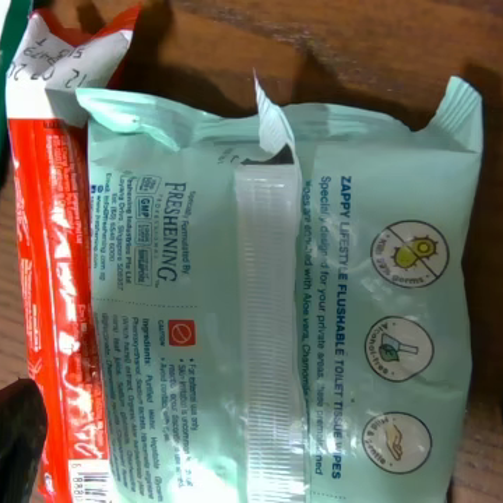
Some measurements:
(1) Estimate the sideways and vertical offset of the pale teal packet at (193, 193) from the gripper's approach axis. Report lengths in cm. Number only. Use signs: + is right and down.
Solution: -1.3, -4.5
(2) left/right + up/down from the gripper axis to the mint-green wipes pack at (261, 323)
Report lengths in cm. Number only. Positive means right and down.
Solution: 0.0, -2.4
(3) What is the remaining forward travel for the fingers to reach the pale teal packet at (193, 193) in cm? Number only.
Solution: 1.0
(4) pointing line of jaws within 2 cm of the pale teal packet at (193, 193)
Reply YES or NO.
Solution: NO
